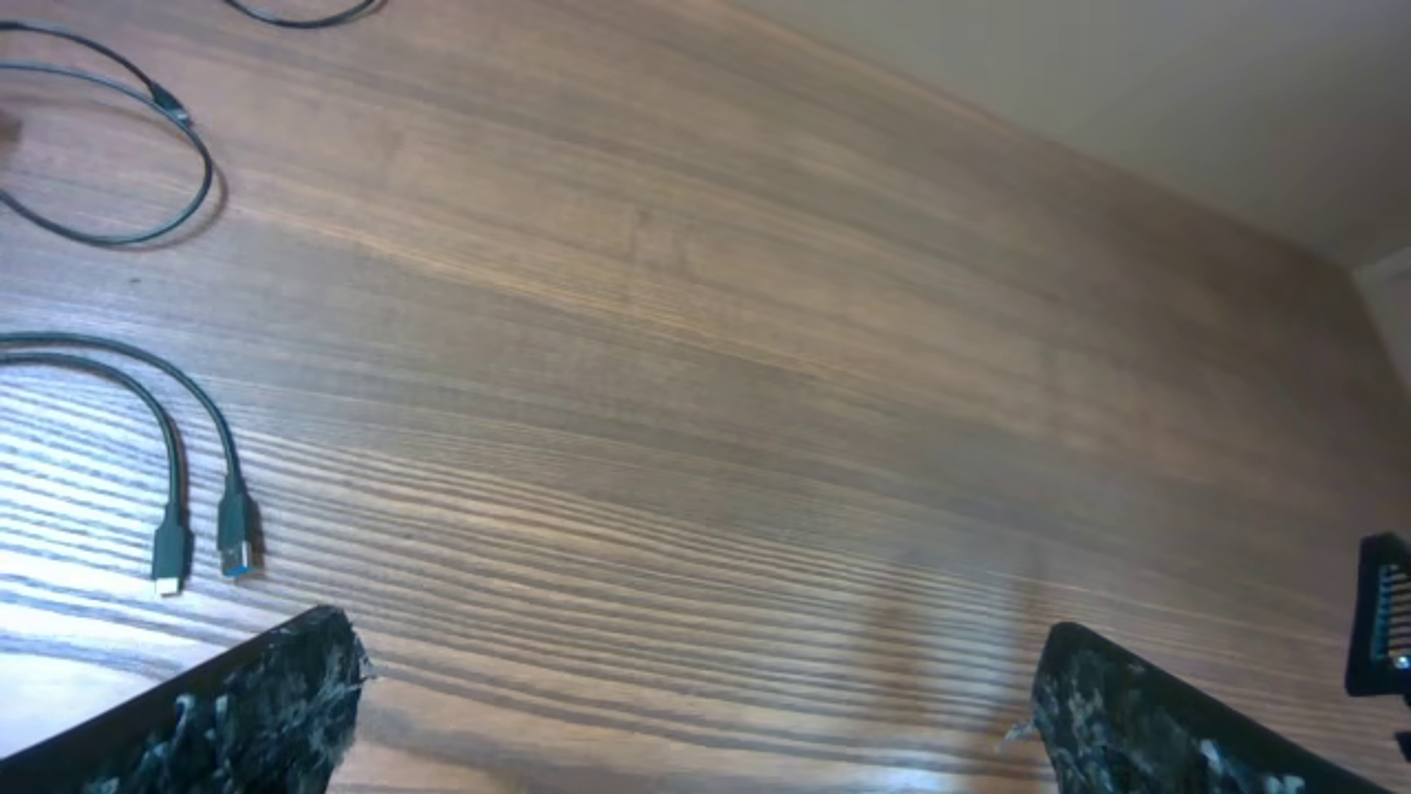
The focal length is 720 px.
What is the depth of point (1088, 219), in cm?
73.5
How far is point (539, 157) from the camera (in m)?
0.497
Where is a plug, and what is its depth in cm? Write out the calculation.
Location: (173, 537)
Opposite edges: (168, 594), (175, 504)
Apparent size = √((175 - 168)² + (594 - 504)²) = 90 px
Real size ≈ 4.0 cm
Distance from the camera = focal length · real size / apparent size = 720 · 4.0 / 90 = 32.0 cm
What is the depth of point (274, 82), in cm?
44.3
